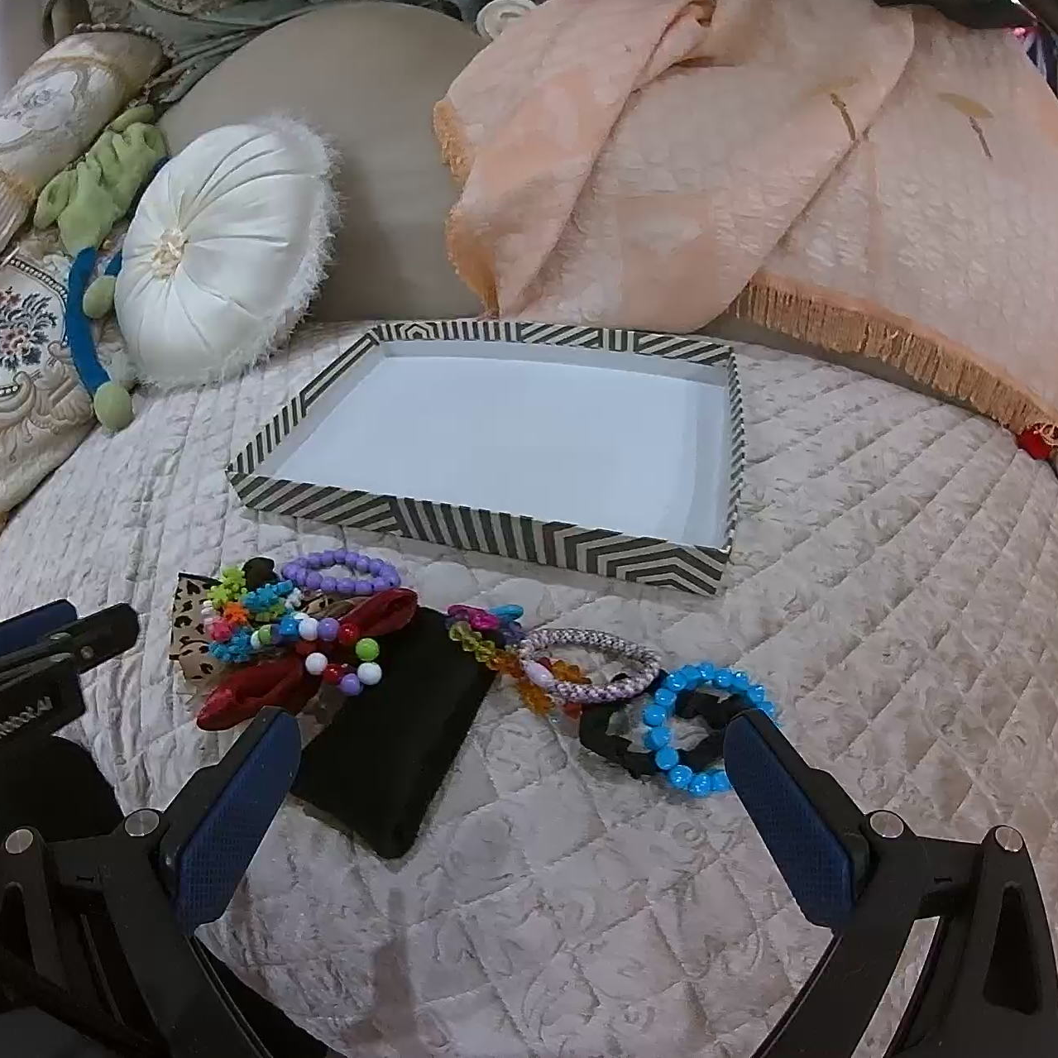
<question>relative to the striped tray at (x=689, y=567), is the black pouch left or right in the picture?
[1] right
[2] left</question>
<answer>2</answer>
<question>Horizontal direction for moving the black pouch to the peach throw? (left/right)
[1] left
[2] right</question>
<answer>2</answer>
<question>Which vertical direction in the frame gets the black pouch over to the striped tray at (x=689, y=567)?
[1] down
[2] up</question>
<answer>2</answer>
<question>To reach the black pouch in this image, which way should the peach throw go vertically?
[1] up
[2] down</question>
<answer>2</answer>
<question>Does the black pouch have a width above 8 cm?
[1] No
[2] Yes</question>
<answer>1</answer>
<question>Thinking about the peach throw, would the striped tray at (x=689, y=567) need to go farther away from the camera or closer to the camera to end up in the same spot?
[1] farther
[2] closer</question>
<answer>1</answer>
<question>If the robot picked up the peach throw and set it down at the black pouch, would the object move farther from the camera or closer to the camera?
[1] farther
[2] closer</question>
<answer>2</answer>
